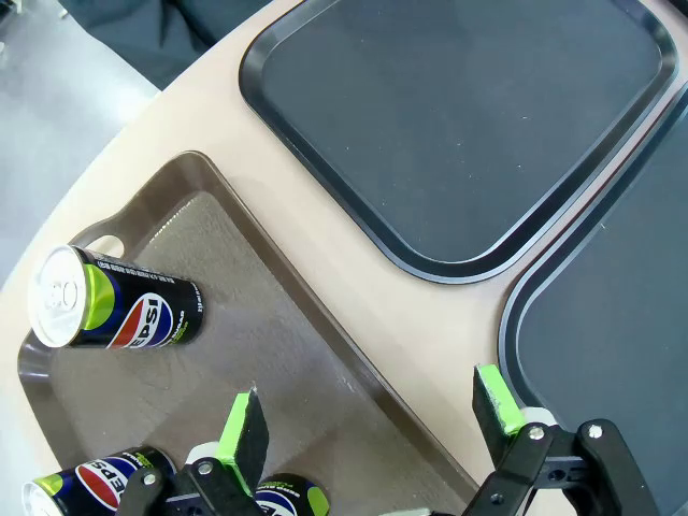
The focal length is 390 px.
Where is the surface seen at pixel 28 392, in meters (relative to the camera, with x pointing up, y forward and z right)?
(-0.121, 0.265, -0.296)

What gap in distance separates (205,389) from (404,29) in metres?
0.310

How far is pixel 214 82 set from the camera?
0.958ft

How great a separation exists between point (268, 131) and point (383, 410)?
211 millimetres

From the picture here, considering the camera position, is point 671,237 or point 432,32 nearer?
point 671,237

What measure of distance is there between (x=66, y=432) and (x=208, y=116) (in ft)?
1.018

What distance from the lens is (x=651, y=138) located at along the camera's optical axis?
222 mm

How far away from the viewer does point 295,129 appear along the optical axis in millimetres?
270

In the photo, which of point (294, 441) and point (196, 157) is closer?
point (294, 441)

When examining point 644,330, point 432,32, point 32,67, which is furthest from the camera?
point 32,67

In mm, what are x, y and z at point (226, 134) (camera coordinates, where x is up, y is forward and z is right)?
(99, 282, -91)

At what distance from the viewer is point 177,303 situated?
0.737ft

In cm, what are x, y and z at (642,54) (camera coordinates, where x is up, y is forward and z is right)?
(18.1, 22.9, 25.8)

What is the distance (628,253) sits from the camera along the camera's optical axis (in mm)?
218

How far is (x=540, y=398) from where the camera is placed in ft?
0.714

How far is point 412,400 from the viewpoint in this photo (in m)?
0.234

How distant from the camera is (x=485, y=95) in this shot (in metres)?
0.249

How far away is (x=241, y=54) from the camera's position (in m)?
0.292

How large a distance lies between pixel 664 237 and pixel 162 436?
0.403 m

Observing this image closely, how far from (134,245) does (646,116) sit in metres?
0.420

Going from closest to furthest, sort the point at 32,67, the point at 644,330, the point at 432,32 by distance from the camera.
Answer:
the point at 644,330
the point at 432,32
the point at 32,67

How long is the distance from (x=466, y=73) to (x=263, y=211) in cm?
17.8
